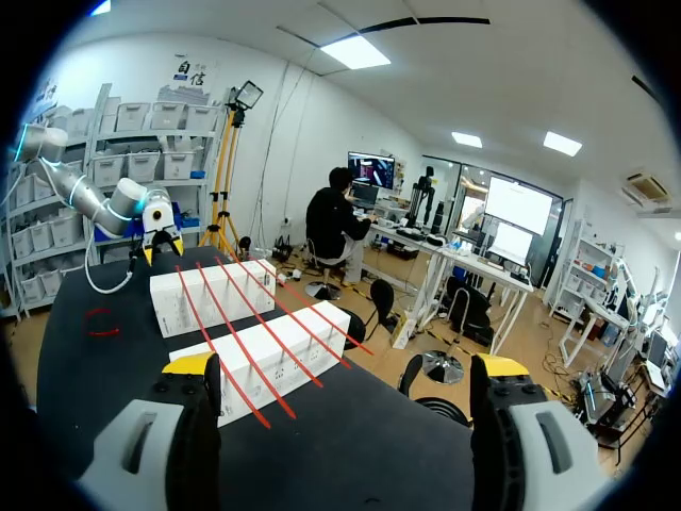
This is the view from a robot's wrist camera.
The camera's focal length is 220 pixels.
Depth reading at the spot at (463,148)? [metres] The spot at (463,148) sits about 4.38 m away.
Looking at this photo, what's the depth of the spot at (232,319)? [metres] Approximately 0.44 m.
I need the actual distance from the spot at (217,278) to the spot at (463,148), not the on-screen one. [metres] It's about 5.73 m.
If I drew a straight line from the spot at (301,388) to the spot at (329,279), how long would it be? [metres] They're about 2.21 m apart.
